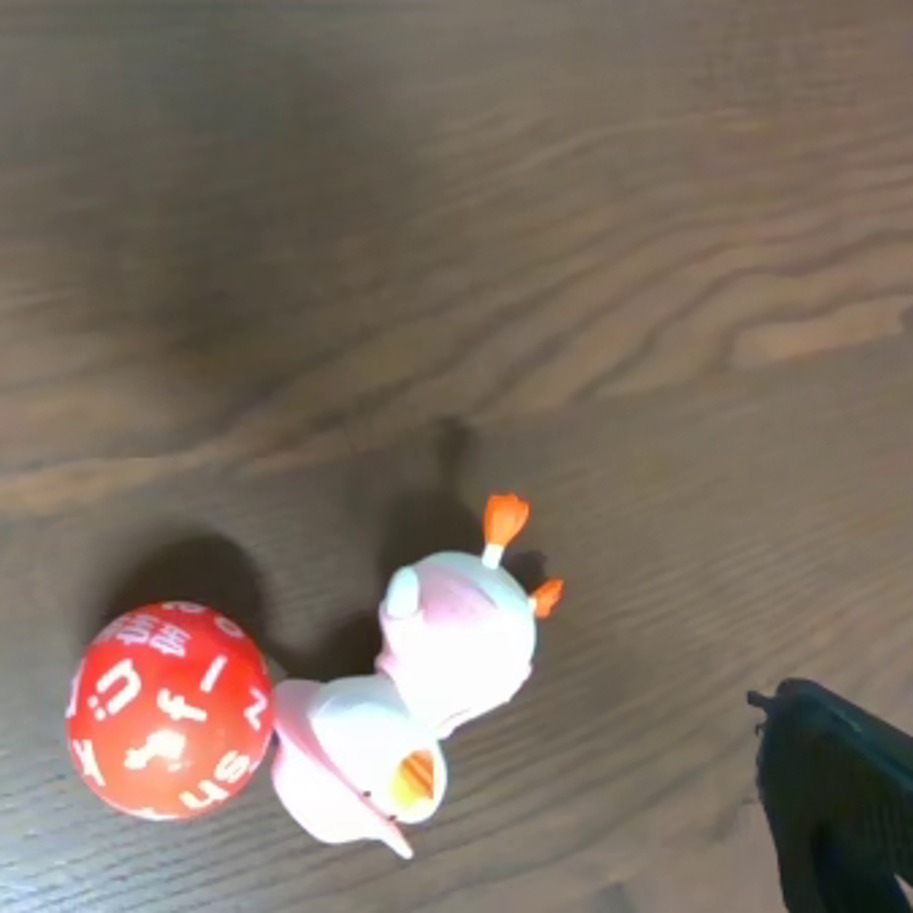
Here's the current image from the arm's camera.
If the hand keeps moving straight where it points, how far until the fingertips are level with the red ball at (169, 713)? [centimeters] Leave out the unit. 11.8
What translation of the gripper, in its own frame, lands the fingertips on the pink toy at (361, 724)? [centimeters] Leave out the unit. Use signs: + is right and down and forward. 0.8, 13.0, 14.0
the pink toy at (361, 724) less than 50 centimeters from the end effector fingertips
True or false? True.
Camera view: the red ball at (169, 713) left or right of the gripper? left
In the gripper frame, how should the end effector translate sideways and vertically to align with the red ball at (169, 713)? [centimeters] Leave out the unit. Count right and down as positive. -4.7, 10.6
